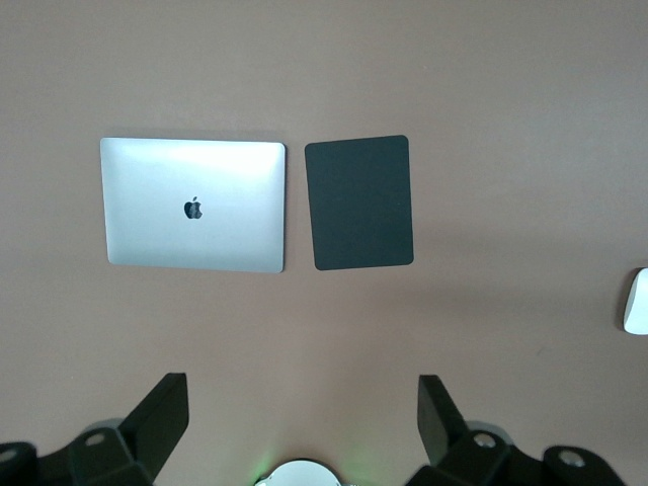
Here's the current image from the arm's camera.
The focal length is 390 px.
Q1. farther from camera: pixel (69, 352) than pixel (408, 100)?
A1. yes

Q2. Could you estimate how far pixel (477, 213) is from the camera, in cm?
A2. 63.2 cm

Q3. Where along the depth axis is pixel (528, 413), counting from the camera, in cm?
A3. 69.3 cm

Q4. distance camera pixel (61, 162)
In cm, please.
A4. 65.2 cm

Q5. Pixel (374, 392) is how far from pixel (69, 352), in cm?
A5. 56.4 cm

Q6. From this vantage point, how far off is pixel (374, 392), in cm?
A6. 70.1 cm

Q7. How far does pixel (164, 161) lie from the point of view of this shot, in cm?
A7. 63.4 cm

